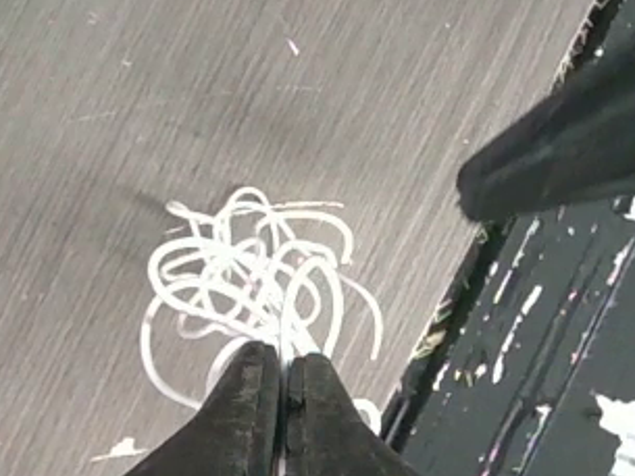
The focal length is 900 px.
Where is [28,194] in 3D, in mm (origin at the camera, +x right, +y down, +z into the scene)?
(-122, -18, 375)

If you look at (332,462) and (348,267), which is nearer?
(332,462)

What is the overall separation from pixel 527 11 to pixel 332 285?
0.15 metres

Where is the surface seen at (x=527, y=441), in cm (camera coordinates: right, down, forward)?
(10.0, 9.8, 43.3)

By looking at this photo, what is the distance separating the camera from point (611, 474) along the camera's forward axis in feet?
1.45

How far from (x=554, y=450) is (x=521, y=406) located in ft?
0.09

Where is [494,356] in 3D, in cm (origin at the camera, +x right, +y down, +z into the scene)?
(8.3, 5.6, 42.6)

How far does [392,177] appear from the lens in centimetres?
41.0

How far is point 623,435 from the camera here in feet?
1.45

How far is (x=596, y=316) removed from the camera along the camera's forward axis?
43.5 centimetres

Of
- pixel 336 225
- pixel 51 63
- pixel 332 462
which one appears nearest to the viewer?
pixel 332 462

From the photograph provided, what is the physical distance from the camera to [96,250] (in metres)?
0.38

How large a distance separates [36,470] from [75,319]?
6.9cm

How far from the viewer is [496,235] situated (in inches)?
16.83

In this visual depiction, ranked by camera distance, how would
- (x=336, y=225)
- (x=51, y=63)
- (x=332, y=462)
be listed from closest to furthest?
(x=332, y=462) < (x=51, y=63) < (x=336, y=225)

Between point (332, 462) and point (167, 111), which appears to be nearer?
point (332, 462)

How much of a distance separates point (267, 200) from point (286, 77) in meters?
0.05

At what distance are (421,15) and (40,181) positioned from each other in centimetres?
18.3

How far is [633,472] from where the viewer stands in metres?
0.44

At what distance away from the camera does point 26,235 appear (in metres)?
0.38

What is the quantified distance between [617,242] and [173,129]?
0.22 m

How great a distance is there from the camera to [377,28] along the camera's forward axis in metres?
0.40
